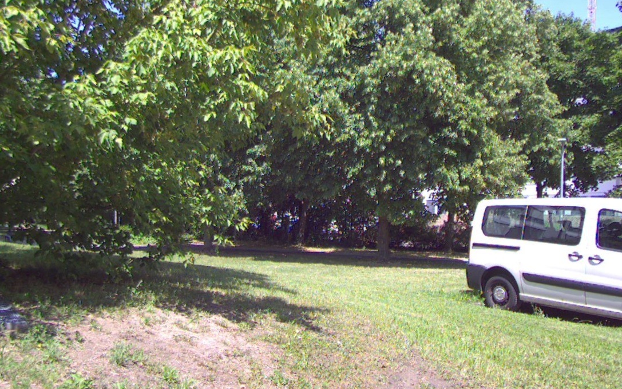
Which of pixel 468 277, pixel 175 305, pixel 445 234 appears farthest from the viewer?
pixel 445 234

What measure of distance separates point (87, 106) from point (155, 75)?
2.79 feet

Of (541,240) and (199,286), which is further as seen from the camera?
(541,240)

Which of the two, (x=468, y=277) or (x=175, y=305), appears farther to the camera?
(x=468, y=277)

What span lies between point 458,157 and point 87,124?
14460 millimetres

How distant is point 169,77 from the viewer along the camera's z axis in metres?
4.60

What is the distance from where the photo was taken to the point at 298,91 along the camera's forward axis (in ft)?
16.0

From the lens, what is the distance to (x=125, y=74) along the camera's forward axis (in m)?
4.46

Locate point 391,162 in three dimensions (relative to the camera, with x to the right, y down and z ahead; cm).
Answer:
(236, -89, 1707)

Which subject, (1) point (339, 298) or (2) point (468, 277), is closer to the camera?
(1) point (339, 298)

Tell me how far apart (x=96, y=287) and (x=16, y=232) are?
983 millimetres

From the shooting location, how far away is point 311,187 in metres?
18.9

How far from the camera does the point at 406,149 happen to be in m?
16.7

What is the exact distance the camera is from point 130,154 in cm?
664

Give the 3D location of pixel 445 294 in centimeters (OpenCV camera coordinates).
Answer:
(240, 173, 1032)

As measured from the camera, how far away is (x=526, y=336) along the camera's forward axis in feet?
21.4

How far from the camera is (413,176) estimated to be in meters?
17.0

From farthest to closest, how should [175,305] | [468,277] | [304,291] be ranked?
1. [468,277]
2. [304,291]
3. [175,305]

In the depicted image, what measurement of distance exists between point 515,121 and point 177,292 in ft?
70.9

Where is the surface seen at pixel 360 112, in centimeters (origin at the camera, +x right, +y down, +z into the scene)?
(145, -234, 1711)

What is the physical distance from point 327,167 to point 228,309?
12.9 m

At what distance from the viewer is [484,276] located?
10.3 metres

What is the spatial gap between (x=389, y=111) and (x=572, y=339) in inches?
421
